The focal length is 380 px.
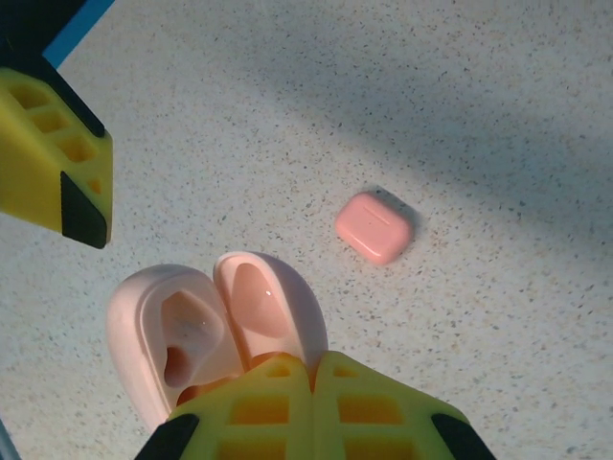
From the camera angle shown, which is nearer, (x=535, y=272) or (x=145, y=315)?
(x=145, y=315)

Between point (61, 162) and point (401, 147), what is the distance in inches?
10.59

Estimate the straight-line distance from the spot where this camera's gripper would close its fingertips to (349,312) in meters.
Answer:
0.209

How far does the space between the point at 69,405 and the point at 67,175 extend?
0.330m

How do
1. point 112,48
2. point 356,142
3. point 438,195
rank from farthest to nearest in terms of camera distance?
point 112,48, point 356,142, point 438,195

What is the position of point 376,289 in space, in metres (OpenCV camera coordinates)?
(0.054, 0.044, 0.296)

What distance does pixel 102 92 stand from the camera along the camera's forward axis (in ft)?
1.582

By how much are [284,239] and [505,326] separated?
18.5 centimetres

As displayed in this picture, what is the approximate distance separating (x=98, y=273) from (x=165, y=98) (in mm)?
214

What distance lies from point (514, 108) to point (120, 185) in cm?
40.1

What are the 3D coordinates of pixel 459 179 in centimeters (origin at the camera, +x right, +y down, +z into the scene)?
(12.3, -4.4, 30.3)

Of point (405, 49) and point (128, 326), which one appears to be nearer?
point (128, 326)

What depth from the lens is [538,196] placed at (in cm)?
28.0

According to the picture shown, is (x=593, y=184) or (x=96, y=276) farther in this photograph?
(x=96, y=276)

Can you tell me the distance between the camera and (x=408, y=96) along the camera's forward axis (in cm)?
34.1

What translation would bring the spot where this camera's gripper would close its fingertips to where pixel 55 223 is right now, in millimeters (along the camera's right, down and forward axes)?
(-91, -38, 39)

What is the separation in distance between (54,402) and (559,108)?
519 mm

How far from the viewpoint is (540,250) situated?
0.269m

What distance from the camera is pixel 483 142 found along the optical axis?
0.306 m

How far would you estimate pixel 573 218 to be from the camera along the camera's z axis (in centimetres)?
26.8

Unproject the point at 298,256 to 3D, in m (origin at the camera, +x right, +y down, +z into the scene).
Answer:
(-0.008, 0.019, 0.326)

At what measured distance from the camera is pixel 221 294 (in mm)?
89

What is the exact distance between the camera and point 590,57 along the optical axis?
0.300 meters

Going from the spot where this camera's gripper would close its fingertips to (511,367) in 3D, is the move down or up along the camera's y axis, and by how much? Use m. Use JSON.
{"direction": "down", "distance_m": 0.056}

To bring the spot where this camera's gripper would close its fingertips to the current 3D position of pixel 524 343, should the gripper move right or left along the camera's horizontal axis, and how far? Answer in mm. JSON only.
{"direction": "right", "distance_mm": 147}

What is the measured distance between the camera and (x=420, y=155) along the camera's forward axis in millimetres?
319

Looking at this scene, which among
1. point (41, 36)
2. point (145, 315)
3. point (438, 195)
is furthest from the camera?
point (41, 36)
